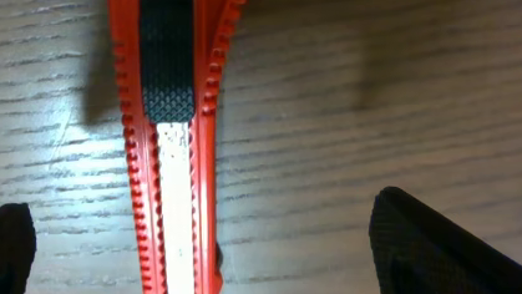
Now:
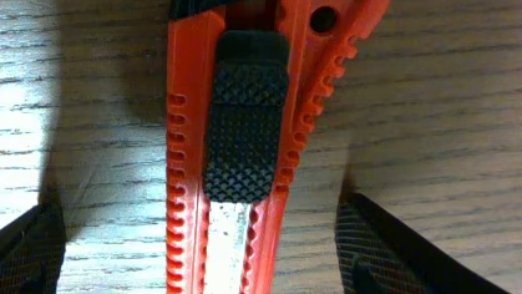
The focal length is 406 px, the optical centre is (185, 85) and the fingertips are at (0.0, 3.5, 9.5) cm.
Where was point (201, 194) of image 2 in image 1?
[145, 119]
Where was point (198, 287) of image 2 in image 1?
[155, 200]
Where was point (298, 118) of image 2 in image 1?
[210, 53]
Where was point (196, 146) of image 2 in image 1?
[135, 79]
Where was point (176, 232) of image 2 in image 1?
[132, 154]
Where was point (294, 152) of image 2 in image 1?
[213, 82]
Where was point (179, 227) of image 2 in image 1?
[133, 150]
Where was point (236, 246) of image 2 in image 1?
[182, 167]
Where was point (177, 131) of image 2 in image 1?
[121, 70]
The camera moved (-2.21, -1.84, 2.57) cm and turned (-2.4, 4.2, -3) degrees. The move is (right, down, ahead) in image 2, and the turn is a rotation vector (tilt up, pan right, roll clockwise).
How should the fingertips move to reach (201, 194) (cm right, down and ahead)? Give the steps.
In image 1: (145, 119)
Lens distortion: small
Corrected for the turn = (145, 119) rotated by (2.4, -4.2, 3) degrees = (114, 99)
Disparity in y = 99 − 194 = -95 px
Pixels from centre = 99 − 85 = 14 px
Depth = (focal length × move down − pixels from centre × move ahead) ÷ disparity = (406 × (-1.84) − 14 × 2.57) ÷ (-95) = (-747.04 − 35.98) ÷ (-95) = -783.02 ÷ (-95) = 8.2 cm
Right of the camera = (x − centre x) × depth ÷ focal length = (201 − 185) × 8.2 ÷ 406 = 0.3 cm
Down from the camera = (y − centre y) × depth ÷ focal length = (194 − 85) × 8.2 ÷ 406 = 2.2 cm
From the fingertips = (right, down, depth) − fingertips = (0.3, 2.2, 8.2) − (0.0, 3.5, 9.5) = (0.3, -1.3, -1.3) cm
Between the fingers? maybe
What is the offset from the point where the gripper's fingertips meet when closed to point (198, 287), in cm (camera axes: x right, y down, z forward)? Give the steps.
In image 1: (155, 200)
Lens distortion: small
Corrected for the turn = (155, 200) rotated by (2.4, -4.2, 3) degrees = (120, 180)
Disparity in y = 180 − 287 = -107 px
Pixels from centre = 180 − 85 = 95 px
Depth = (focal length × move down − pixels from centre × move ahead) ÷ disparity = (406 × (-1.84) − 95 × 2.57) ÷ (-107) = (-747.04 − 244.15) ÷ (-107) = -991.19 ÷ (-107) = 9.3 cm
Right of the camera = (x − centre x) × depth ÷ focal length = (198 − 185) × 9.3 ÷ 406 = 0.3 cm
Down from the camera = (y − centre y) × depth ÷ focal length = (287 − 85) × 9.3 ÷ 406 = 4.6 cm
From the fingertips = (right, down, depth) − fingertips = (0.3, 4.6, 9.3) − (0.0, 3.5, 9.5) = (0.3, 1.1, -0.2) cm
Between the fingers? yes
